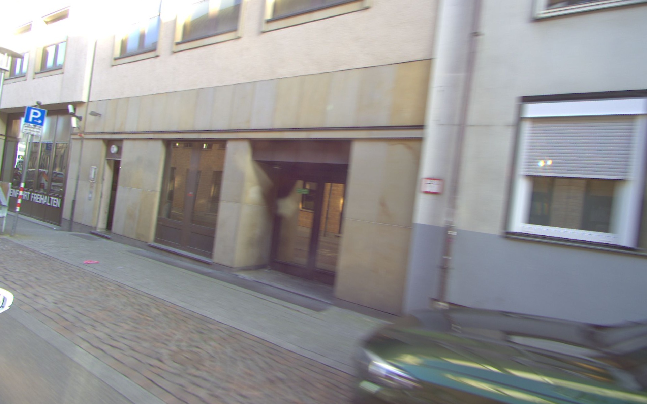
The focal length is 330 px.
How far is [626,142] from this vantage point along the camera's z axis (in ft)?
12.3

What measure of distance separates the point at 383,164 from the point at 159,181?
19.7ft

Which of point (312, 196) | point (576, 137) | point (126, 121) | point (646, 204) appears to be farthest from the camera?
point (126, 121)

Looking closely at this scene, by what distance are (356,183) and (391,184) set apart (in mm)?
608

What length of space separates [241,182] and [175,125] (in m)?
2.73

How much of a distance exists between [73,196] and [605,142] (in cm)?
1329

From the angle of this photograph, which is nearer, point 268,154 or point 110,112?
point 268,154

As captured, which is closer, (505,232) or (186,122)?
(505,232)

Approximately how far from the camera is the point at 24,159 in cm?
1372

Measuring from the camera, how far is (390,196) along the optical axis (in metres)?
5.13

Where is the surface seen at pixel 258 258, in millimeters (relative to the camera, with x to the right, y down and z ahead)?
(-1467, 1006, 7382)

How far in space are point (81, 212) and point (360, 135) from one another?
380 inches

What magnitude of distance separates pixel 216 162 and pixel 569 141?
6.76 meters

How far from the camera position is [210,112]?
293 inches

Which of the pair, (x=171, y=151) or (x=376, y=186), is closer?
(x=376, y=186)

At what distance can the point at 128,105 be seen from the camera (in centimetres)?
932

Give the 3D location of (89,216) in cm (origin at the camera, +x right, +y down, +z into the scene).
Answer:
(-710, 17, 1004)

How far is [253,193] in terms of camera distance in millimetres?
7062

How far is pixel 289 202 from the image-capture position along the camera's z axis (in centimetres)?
807

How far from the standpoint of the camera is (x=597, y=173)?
3.84 metres

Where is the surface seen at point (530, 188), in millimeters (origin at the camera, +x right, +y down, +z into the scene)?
(2627, -274, 4252)

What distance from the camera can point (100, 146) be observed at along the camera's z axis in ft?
32.7

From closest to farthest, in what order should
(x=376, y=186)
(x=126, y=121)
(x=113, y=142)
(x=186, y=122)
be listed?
(x=376, y=186), (x=186, y=122), (x=126, y=121), (x=113, y=142)
